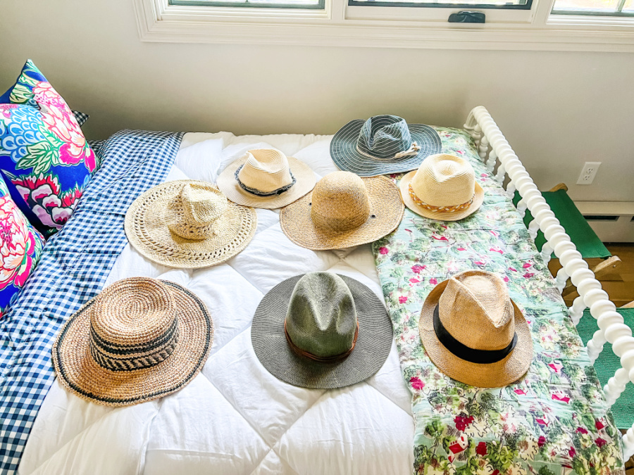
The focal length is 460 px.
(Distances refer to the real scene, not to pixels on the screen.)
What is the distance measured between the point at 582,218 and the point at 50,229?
213 centimetres

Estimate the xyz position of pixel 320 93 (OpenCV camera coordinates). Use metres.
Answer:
(0.02, -0.65, 2.07)

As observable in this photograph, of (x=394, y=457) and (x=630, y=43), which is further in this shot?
(x=630, y=43)

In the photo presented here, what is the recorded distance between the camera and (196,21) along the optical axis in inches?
74.0

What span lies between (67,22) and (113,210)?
905mm

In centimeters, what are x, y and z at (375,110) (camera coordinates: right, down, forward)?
(27, -59, 213)

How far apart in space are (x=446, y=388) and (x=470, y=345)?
0.40 feet

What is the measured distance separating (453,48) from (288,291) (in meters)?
1.31

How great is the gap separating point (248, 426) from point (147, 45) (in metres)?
1.62

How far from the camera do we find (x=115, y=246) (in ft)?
4.74

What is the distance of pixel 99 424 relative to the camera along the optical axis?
1057 mm

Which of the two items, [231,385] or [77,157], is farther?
[77,157]

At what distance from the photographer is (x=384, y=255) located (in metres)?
1.45

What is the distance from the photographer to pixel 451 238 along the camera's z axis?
58.5 inches

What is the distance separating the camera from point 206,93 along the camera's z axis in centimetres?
207

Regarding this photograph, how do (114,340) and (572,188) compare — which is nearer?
(114,340)

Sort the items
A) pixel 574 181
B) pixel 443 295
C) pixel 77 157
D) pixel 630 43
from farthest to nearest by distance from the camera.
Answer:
pixel 574 181, pixel 630 43, pixel 77 157, pixel 443 295

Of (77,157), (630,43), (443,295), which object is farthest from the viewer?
(630,43)

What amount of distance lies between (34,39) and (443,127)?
176 centimetres

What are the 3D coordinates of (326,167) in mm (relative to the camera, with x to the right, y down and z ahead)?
(37, -272, 1803)

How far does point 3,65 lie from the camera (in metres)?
2.01

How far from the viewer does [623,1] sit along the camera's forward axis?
1.92 m

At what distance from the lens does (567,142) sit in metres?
2.24
